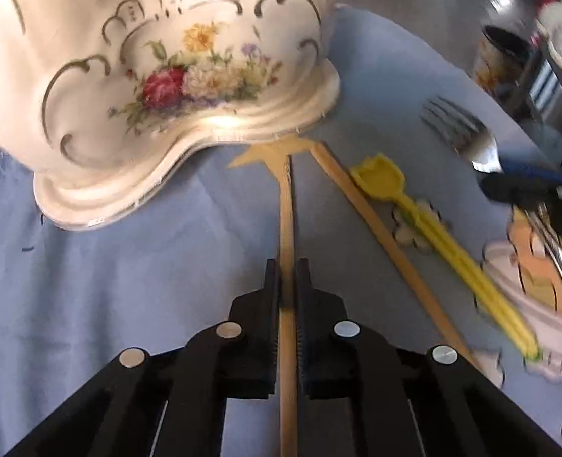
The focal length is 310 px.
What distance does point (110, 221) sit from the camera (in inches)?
5.03

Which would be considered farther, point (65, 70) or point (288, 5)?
point (288, 5)

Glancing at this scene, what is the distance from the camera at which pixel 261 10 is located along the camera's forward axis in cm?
8.7

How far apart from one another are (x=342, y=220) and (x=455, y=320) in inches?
2.81

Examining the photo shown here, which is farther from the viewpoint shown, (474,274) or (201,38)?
(474,274)

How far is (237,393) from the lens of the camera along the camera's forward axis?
0.224 ft

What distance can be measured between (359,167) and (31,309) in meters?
0.19

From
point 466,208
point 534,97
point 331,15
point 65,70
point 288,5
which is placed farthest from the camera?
point 534,97

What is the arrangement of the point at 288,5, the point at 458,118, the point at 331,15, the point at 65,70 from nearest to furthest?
the point at 65,70 → the point at 288,5 → the point at 331,15 → the point at 458,118

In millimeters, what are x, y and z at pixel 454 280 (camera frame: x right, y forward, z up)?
(80, 128, -26)

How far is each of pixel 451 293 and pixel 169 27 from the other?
0.514 ft

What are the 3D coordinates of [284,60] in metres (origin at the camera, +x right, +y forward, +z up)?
(0.001, 0.109, 0.065)

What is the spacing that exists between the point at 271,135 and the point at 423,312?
0.355 feet

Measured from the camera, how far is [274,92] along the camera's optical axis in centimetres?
12.5

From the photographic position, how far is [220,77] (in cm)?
10.8

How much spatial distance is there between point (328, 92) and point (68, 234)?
16.2 cm

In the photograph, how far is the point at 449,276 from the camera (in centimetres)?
12.9

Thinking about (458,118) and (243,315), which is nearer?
(243,315)

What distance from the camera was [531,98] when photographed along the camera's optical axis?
683 millimetres

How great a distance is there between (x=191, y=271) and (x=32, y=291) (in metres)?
0.09

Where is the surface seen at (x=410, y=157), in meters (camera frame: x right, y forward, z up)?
(0.073, 0.162, 0.039)

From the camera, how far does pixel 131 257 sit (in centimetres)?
13.5

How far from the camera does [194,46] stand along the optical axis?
0.09m
